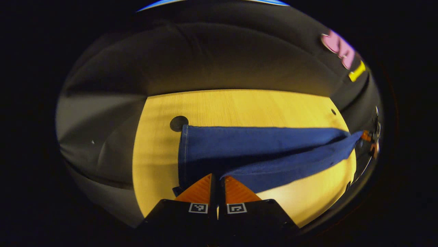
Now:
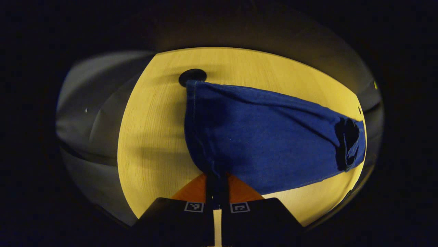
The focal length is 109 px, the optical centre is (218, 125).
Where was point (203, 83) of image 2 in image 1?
[187, 125]
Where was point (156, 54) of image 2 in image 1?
[148, 97]
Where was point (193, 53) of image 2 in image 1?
[177, 98]
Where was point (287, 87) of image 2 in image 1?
[246, 117]
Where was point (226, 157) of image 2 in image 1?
[207, 170]
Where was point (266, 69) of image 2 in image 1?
[230, 106]
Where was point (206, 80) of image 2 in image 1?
[189, 122]
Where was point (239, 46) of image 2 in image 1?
[209, 88]
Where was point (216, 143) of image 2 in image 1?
[200, 162]
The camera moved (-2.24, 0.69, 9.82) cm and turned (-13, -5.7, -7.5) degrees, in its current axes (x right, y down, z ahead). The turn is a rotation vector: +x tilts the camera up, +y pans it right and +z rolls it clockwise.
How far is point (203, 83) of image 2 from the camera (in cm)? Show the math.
Same point in image 1: (187, 125)
Lens distortion: too large to triangulate
Estimated depth ≈ 16.2 cm
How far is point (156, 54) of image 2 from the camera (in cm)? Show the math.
Same point in image 1: (148, 97)
Lens distortion: too large to triangulate
Estimated depth ≈ 19.4 cm
